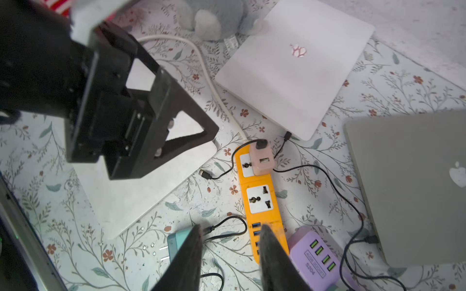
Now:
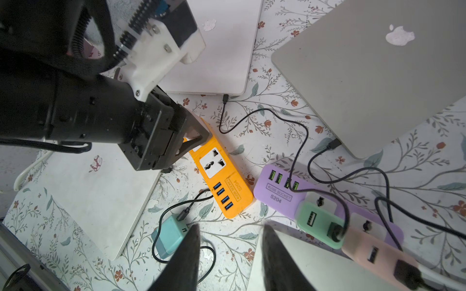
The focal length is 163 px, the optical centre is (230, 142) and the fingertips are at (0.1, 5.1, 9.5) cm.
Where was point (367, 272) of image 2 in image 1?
out of view
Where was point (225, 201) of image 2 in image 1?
[259, 244]
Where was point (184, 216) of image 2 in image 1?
[206, 233]
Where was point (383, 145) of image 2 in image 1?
[412, 264]
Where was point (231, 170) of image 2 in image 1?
[275, 217]
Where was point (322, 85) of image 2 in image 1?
[382, 180]
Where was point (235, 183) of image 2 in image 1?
[276, 232]
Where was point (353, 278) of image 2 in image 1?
out of view
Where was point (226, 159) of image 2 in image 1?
[275, 204]
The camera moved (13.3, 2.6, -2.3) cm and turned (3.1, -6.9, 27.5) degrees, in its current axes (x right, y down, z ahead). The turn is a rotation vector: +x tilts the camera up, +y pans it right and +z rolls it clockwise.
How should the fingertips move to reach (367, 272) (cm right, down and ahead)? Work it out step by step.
In image 1: out of view, so can't triangulate
Estimated depth ≈ 18.3 cm
Right of the camera ≈ 15.4 cm
Down from the camera ≈ 13.7 cm
Offset = (right, down, depth) - fingertips = (15.4, 13.7, 18.3) - (0.1, 5.1, 9.5) = (15.3, 8.6, 8.8) cm
Between the fingers? no
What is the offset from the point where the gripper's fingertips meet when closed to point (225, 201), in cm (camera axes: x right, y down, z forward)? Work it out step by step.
In image 1: (259, 244)
Lens distortion: small
With the camera's turn undone = (259, 244) rotated by (-3.1, 6.9, -27.5) degrees = (331, 229)
Disparity in x = 331 - 225 = 106 px
Pixels from centre = 331 - 230 = 101 px
Depth = (focal length · move right - pixels from centre · move ahead) / disparity = (163 · 13.3 - 101 · (-2.3)) / 106 = (2167.9 - (-232.3)) / 106 = 2400.2 / 106 = 22.6 cm
Right of the camera ≈ -0.7 cm
Down from the camera ≈ 7.6 cm
Offset = (right, down, depth) - fingertips = (-0.7, 7.6, 22.6) - (0.1, 5.1, 9.5) = (-0.8, 2.5, 13.1) cm
Between the fingers? no
